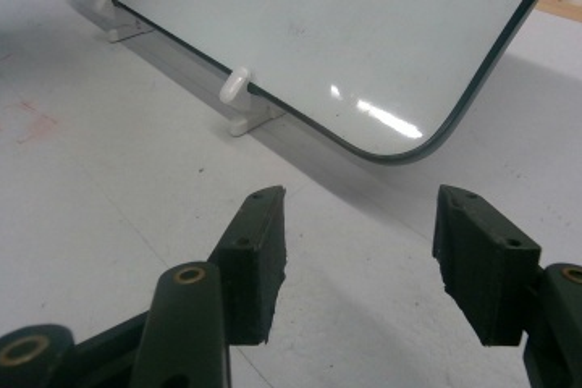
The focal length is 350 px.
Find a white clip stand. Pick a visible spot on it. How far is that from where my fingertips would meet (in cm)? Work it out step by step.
Where the fingertips would meet: at (357, 214), depth ~ 11.2 cm
White clip stand: at (257, 110), depth ~ 21.0 cm
Ahead = object depth - fingertip depth = 21.0 - 11.2 = 9.8 cm
Right of the fingertips ~ -5.1 cm
Down from the fingertips ~ -5.6 cm
Straight-line distance = sqrt(ahead**2 + right**2 + down**2) = sqrt(9.8**2 + (-5.1)**2 + (-5.6)**2) = 12.4 cm
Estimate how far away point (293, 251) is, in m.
0.163
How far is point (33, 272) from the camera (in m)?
0.155
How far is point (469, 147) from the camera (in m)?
0.209
